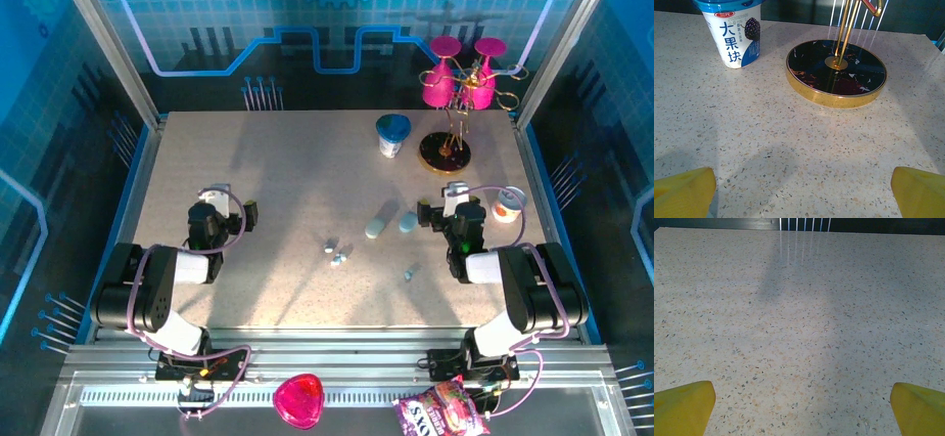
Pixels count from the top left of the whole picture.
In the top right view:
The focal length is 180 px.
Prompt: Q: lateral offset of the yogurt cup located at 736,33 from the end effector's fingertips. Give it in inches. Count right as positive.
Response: -3.5

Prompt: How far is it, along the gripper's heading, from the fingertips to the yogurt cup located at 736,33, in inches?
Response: 7.5

